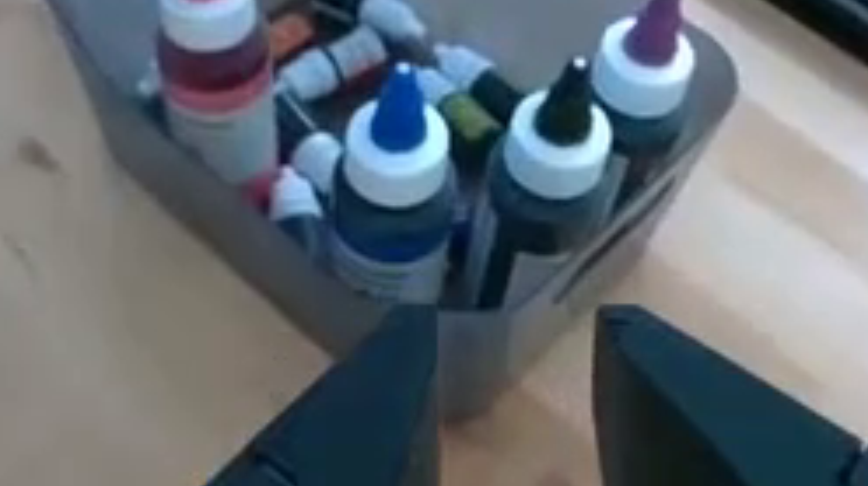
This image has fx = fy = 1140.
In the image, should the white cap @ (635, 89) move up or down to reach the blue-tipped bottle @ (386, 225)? down
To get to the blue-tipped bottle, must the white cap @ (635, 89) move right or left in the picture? left
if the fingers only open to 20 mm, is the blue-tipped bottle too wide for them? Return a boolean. true
